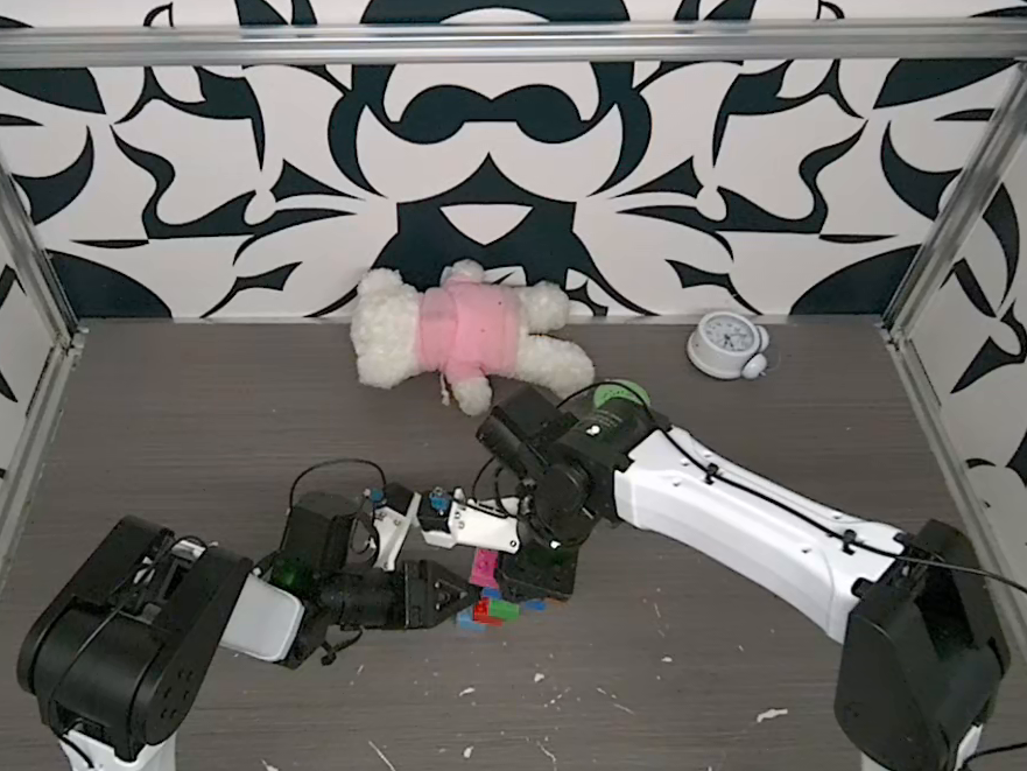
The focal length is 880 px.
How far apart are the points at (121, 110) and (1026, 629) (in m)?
1.190
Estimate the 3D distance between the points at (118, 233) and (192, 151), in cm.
18.7
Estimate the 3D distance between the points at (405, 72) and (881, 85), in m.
0.548
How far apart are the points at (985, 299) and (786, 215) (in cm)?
26.2
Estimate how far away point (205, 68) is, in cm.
98.5
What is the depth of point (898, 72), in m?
0.996
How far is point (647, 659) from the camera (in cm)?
92.6
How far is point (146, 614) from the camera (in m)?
0.583
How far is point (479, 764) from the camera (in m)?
0.859
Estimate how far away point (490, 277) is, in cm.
121.3
